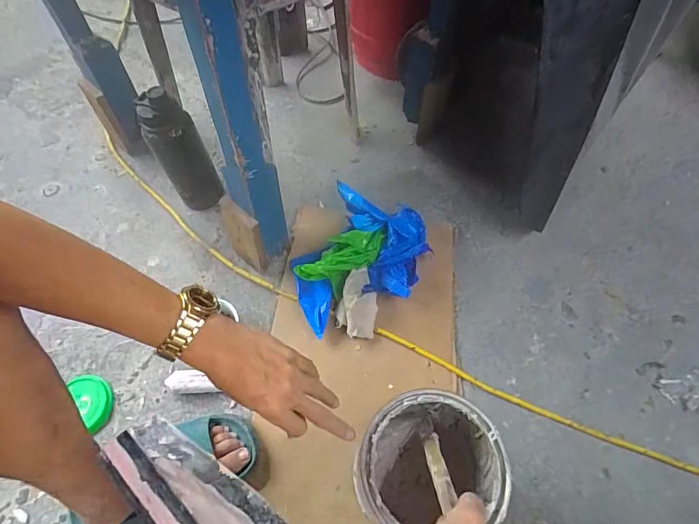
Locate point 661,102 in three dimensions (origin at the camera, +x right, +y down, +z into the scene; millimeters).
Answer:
(791, -403, 1055)

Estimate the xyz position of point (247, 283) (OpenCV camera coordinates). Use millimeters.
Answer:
(-191, 41, 783)

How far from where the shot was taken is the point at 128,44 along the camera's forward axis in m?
1.186

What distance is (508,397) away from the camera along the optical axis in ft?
2.267

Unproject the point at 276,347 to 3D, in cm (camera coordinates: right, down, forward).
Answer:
(-7.2, 8.4, 41.1)

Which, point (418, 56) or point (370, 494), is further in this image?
point (418, 56)

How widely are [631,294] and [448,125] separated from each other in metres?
0.512

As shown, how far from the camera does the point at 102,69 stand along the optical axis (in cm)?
81.0

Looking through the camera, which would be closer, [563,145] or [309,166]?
[563,145]

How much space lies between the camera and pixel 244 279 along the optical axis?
78.7 centimetres

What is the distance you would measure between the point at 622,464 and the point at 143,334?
71.4 centimetres

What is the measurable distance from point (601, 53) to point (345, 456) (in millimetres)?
670

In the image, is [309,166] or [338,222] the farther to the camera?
[309,166]

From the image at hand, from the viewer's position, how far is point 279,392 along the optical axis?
1.295 feet

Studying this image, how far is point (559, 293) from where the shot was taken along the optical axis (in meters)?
0.795

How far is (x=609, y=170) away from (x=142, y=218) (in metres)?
1.031

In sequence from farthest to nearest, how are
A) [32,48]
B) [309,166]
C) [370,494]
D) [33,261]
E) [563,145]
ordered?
[32,48]
[309,166]
[563,145]
[370,494]
[33,261]

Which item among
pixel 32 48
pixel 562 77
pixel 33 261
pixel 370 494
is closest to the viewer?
pixel 33 261

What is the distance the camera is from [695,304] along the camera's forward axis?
0.791 metres

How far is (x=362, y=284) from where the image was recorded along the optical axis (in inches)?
29.45

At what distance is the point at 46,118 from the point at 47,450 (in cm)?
93.7

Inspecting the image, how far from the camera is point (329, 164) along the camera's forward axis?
3.111 ft

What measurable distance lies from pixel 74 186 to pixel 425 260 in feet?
2.560
